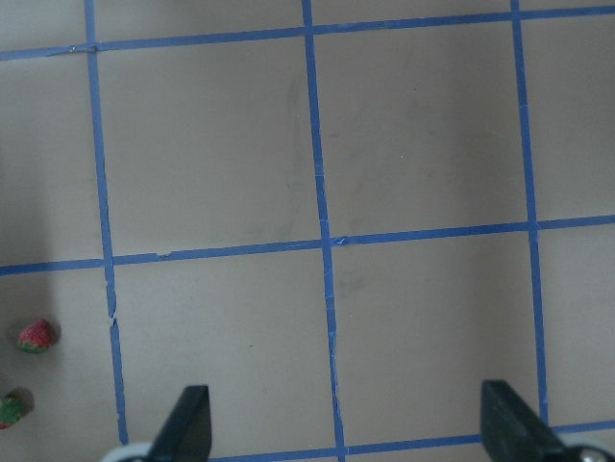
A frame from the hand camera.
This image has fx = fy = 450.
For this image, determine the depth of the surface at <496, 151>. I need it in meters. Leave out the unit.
0.505
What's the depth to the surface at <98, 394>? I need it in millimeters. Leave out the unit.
500
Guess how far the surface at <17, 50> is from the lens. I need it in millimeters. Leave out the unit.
492
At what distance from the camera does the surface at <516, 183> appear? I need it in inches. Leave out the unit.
19.9
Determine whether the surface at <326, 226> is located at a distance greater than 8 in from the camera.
Yes.
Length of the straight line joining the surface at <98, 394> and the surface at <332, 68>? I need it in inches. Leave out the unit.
17.7
